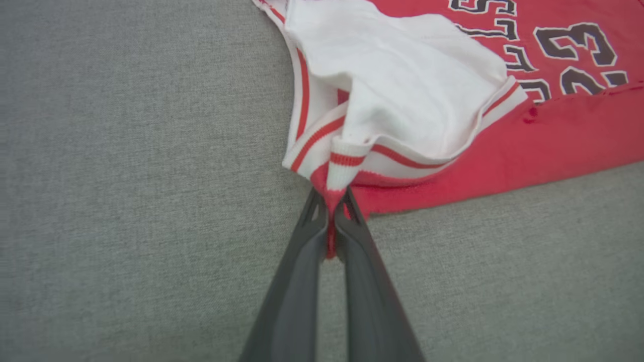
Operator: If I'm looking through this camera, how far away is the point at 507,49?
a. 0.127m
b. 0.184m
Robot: b
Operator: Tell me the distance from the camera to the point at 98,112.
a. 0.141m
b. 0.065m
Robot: a
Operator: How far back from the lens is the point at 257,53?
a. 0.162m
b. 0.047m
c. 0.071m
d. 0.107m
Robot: a
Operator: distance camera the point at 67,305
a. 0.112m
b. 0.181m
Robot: a
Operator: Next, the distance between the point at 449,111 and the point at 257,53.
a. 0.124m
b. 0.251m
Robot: a
